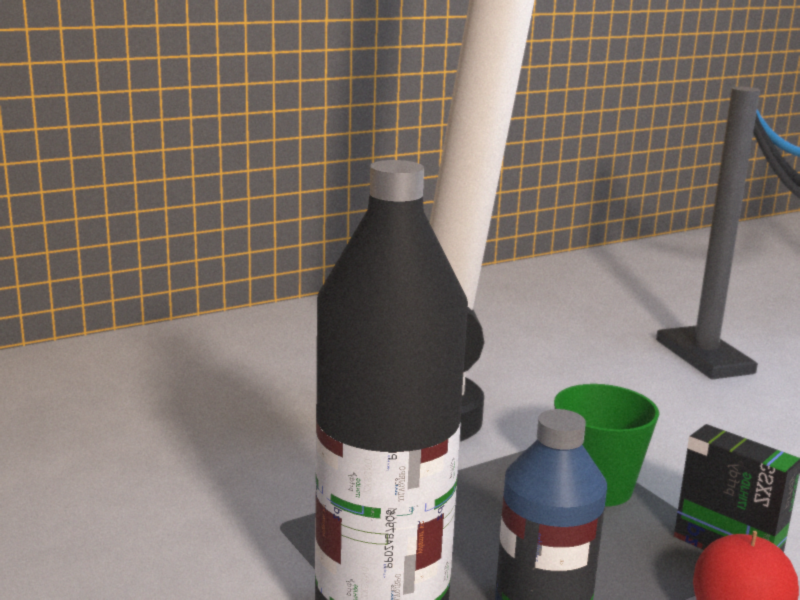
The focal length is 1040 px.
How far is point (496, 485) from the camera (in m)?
0.861
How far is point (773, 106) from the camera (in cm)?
156.7
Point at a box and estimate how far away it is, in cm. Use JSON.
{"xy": [735, 489], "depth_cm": 75.3}
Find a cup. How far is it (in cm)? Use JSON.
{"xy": [613, 444], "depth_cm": 80.4}
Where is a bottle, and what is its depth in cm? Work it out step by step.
Location: (388, 402)
Endpoints: (316, 379), (462, 381)
Apparent size = √((462 - 316)² + (381 - 379)²) = 146 px
True size ≈ 8.5 cm
Depth = focal length × true size / apparent size = 1040 × 8.5 / 146 = 60.5 cm
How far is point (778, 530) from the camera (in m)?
0.744
